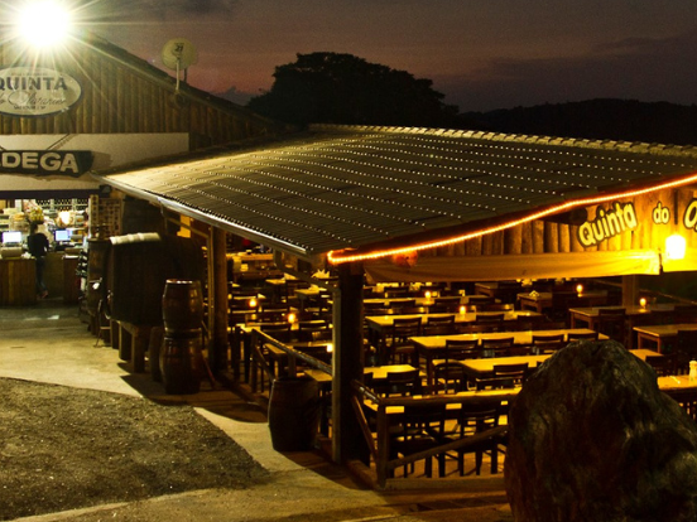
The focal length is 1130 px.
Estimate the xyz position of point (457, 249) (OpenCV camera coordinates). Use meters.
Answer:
(0.92, -0.10, 9.49)

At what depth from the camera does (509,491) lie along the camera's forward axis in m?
6.85

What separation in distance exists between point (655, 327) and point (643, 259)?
4283mm

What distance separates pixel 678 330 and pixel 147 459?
22.6ft

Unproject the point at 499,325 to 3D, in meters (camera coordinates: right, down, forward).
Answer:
(1.85, 0.80, 13.88)

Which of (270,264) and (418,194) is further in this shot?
(270,264)

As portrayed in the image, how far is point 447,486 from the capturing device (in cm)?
886

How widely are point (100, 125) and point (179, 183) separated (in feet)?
19.1

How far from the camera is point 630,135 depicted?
7234cm

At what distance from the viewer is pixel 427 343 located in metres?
12.4

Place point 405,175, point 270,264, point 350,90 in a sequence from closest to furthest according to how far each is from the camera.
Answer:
point 405,175, point 270,264, point 350,90

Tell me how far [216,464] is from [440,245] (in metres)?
2.77

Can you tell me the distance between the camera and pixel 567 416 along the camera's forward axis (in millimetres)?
6342

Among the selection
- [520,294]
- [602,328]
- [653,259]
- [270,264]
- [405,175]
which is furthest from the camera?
[270,264]

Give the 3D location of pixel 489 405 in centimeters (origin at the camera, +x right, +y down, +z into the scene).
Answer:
(117, 121, 943)

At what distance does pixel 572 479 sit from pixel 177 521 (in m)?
3.13

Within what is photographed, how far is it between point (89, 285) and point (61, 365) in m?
2.45

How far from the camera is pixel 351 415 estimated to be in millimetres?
9544

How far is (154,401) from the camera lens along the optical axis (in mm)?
12560

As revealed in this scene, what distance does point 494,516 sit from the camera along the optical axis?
781 centimetres

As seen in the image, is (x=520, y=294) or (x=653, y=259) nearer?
(x=653, y=259)

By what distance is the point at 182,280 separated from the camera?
13146 mm

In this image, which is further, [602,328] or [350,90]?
[350,90]
